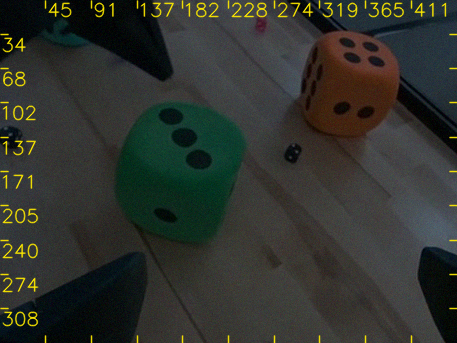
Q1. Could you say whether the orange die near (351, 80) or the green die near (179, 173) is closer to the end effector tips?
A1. the green die

